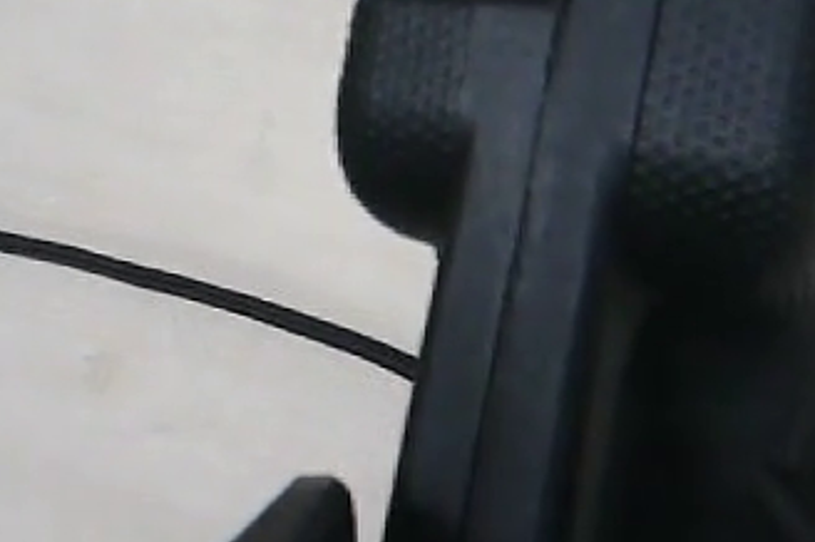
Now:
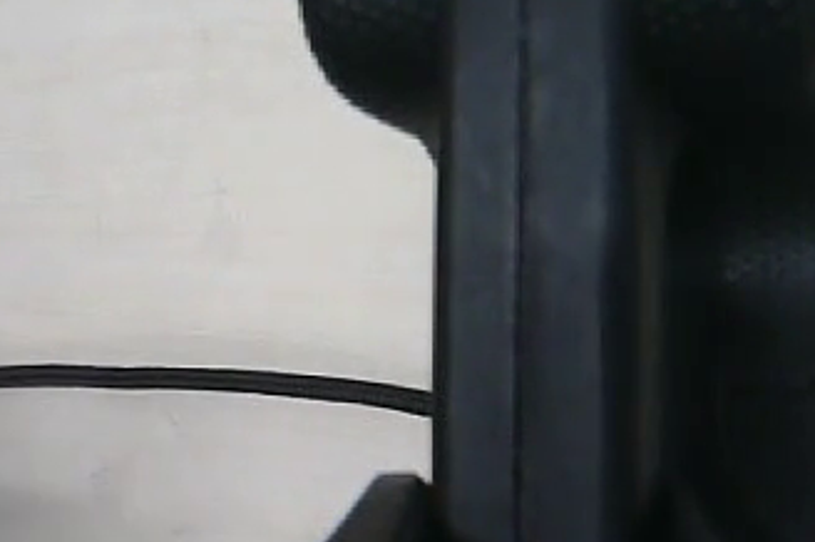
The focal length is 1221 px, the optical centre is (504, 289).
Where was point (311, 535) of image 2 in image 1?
[281, 464]
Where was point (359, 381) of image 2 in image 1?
[357, 333]
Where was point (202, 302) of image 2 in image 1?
[228, 223]
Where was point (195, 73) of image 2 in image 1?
[269, 7]
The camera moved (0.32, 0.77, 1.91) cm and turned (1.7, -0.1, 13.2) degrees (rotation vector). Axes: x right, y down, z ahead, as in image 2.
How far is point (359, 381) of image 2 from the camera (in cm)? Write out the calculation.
Same point in image 1: (357, 333)
Lens distortion: small
With the camera's turn undone = (357, 333) rotated by (-1.7, 0.1, -13.2) degrees = (377, 401)
Disparity in y = 401 − 381 = 20 px
Pixels from centre = 401 − 289 = 112 px
Depth = (focal length × move down − pixels from centre × move ahead) ÷ disparity = (1221 × 0.77 − 112 × 1.91) ÷ 20 = (940.17 − 213.92) ÷ 20 = 726.25 ÷ 20 = 36.3 cm
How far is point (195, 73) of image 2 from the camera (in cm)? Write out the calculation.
Same point in image 1: (269, 7)
Lens distortion: small
With the camera's turn undone = (269, 7) rotated by (-1.7, 0.1, -13.2) degrees = (219, 105)
Disparity in y = 105 − 73 = 32 px
Pixels from centre = 105 − 289 = -184 px
Depth = (focal length × move down − pixels from centre × move ahead) ÷ disparity = (1221 × 0.77 − (-184) × 1.91) ÷ 32 = (940.17 − (-351.44)) ÷ 32 = 1291.61 ÷ 32 = 40.4 cm
